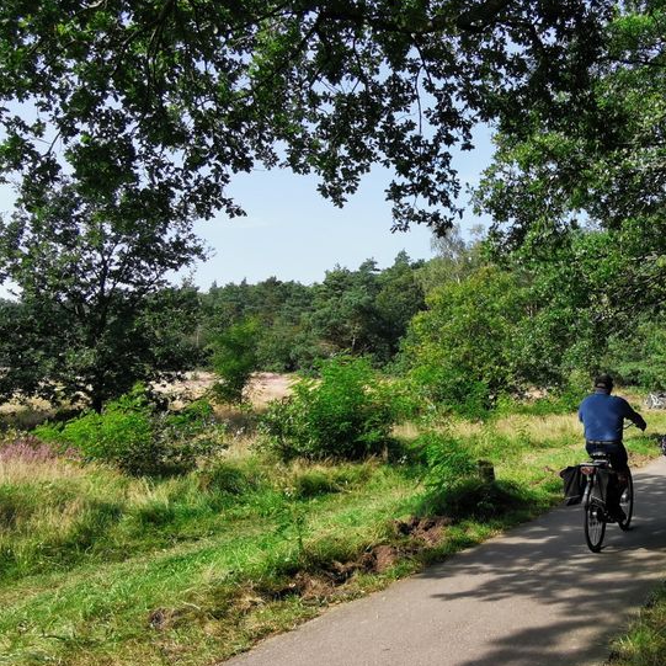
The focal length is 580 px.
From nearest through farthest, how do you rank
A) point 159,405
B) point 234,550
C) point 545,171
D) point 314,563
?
point 314,563
point 234,550
point 545,171
point 159,405

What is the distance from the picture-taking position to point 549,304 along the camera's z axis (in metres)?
12.8

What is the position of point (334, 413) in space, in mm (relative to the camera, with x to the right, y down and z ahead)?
(33, 1664, 12035)

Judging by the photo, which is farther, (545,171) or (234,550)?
(545,171)

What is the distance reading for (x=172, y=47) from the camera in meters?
7.15

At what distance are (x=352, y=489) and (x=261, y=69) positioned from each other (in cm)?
700

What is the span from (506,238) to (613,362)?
39955 mm

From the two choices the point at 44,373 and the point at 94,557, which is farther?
the point at 44,373

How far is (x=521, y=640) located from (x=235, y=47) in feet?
24.4

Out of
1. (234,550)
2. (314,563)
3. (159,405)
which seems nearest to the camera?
(314,563)

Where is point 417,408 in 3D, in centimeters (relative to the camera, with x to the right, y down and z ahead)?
(208, 184, 1406)

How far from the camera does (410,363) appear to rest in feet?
141

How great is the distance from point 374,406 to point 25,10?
9.12 metres

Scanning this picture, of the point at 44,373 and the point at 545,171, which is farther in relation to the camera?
the point at 44,373

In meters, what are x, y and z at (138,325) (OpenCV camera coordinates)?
(-7.33, -0.28, 22.24)

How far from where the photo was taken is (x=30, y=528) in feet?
25.7

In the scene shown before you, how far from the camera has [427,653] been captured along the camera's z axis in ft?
13.1

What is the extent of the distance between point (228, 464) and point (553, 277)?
25.1 feet

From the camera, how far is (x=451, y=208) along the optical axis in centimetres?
838

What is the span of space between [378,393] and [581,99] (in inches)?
286

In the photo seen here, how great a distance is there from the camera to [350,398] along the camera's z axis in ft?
40.1

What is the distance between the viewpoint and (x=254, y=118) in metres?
8.21

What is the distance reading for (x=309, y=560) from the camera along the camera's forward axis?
569 centimetres
